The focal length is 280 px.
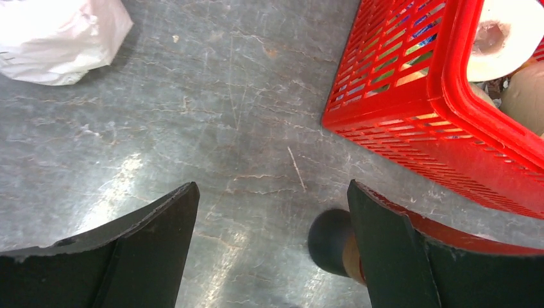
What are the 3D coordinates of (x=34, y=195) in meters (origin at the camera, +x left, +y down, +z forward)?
(0.252, 0.043, 0.286)

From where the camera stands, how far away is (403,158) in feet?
1.308

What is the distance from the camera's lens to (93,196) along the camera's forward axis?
0.304 meters

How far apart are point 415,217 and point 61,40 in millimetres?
290

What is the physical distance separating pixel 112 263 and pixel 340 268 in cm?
31.5

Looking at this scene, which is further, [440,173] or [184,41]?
[440,173]

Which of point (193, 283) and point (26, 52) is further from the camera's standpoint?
point (193, 283)

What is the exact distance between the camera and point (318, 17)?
16.52 inches

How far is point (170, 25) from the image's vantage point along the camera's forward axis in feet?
1.128

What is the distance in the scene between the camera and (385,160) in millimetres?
450

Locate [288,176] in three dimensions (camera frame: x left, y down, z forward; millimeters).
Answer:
(-17, 30, 388)

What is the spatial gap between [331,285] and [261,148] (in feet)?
0.742

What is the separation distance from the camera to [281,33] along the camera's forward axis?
39.7 centimetres

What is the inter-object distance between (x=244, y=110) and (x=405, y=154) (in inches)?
8.87

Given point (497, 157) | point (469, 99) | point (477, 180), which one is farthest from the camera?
point (477, 180)

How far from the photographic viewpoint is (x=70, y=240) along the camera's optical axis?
0.081m

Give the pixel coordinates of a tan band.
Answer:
[352, 260]

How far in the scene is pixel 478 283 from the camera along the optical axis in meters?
0.055
